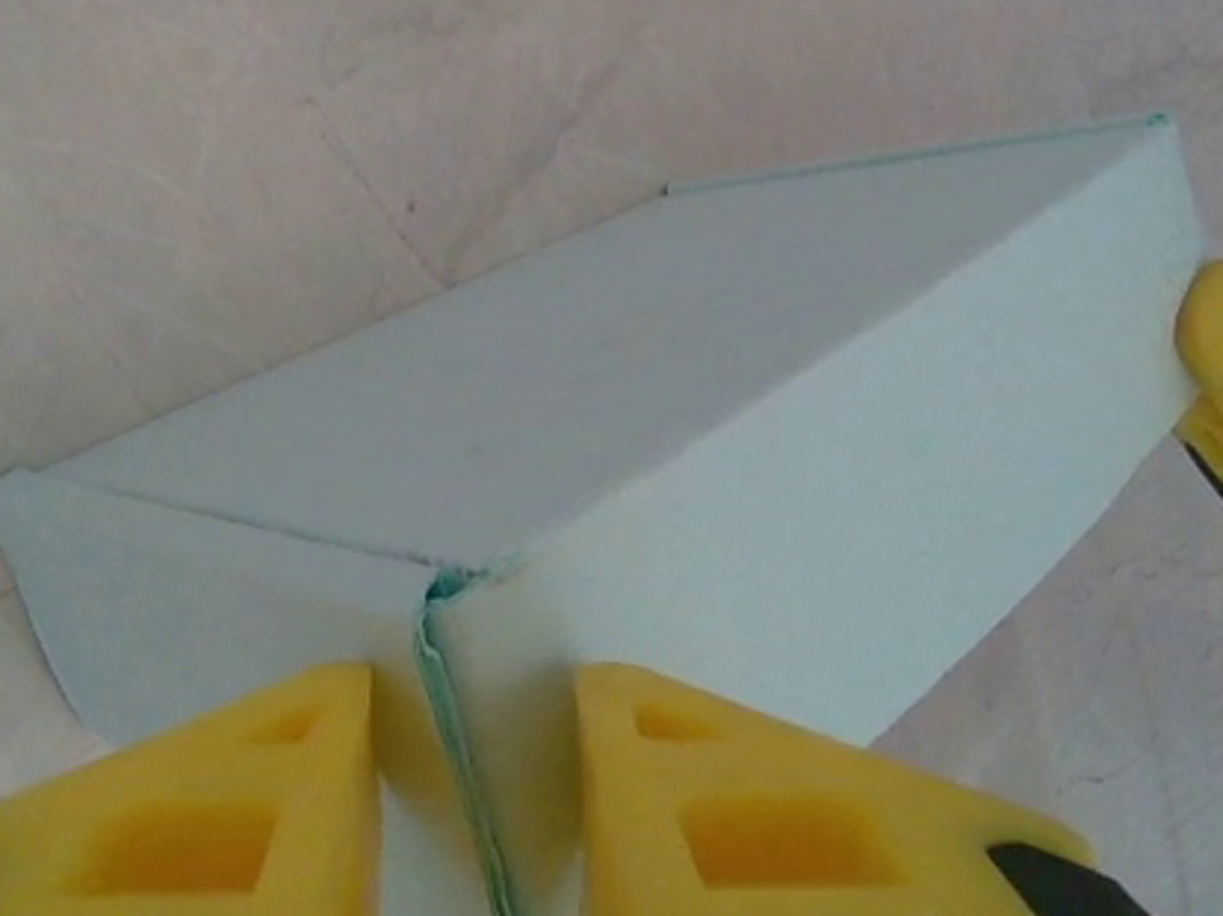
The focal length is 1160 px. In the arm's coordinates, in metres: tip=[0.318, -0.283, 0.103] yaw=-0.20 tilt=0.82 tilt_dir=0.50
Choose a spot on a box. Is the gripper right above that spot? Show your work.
Box: at (775, 406)
Going straight down, the gripper lands at: (471, 729)
Error right in the image: about 0.028 m
Error up in the image: about 0.024 m
Image right, in the arm's axes = (cos(yaw), sin(yaw)) = (cos(-0.20), sin(-0.20)) = (0.980, -0.199)
Image up, in the arm's axes = (-sin(yaw), cos(yaw)) = (0.199, 0.980)
Move = error right * image right + error up * image up = 0.028 * (0.980, -0.199) + 0.024 * (0.199, 0.980) = (0.032, 0.018) m
New position = tip + move = (0.318, -0.283) + (0.032, 0.018) = (0.350, -0.265) m
Distance to move = sqrt(0.032^2 + 0.018^2) = 0.037 m
Lined up (within 0.02 m)? 0.037 >= 0.02, so no
